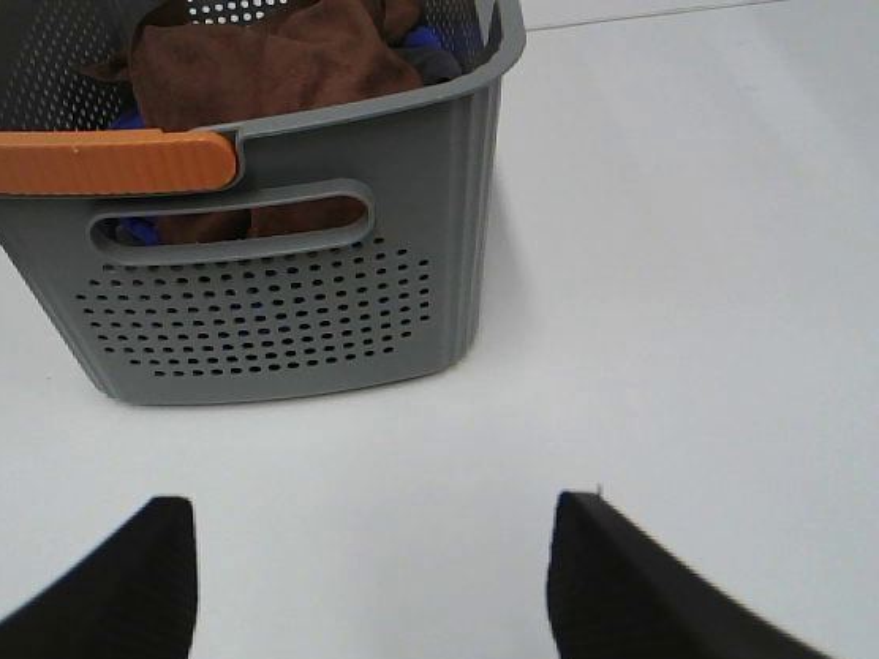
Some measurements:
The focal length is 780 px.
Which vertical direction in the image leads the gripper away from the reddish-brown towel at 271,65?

down

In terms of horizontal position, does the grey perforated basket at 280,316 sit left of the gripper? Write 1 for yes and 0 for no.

1

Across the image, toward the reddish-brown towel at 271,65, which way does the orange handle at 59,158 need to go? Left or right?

right

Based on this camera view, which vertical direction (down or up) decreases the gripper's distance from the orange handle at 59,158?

up

